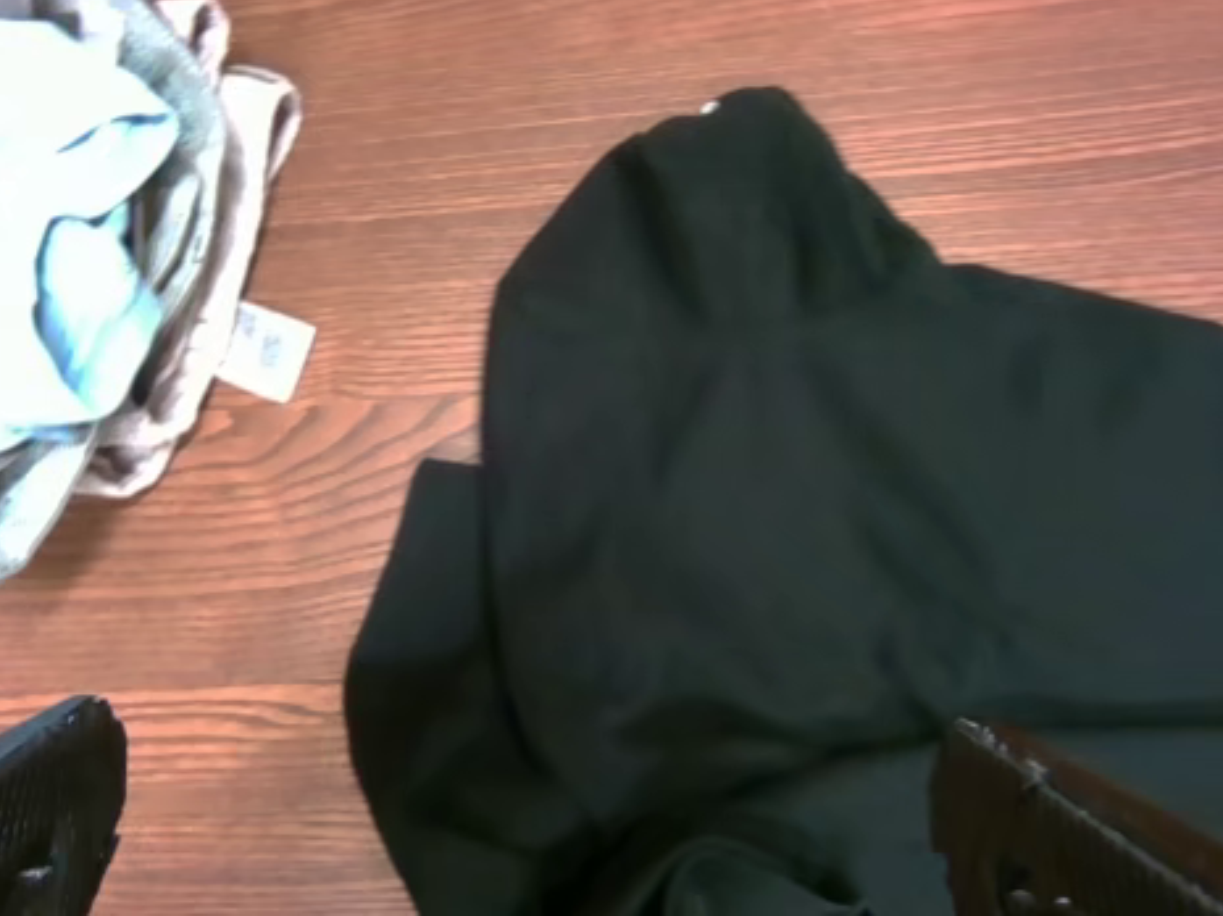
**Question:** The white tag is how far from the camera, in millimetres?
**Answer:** It's 391 mm away.

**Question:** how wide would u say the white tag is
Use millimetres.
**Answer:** Something like 35 mm.

